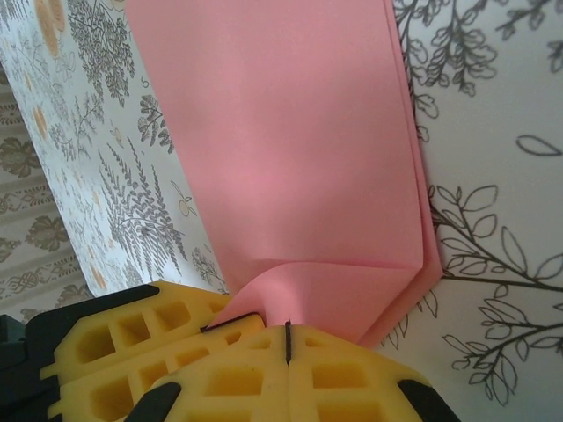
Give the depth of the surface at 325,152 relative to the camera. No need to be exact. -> Around 8 centimeters.
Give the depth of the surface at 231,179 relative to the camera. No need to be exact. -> Around 11 centimeters.
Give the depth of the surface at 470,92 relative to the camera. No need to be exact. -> Around 5 centimeters.
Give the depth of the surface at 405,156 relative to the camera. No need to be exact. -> Around 6 centimeters.
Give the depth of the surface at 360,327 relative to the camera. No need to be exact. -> Around 9 centimeters.
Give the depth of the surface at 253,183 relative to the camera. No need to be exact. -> Around 10 centimeters.
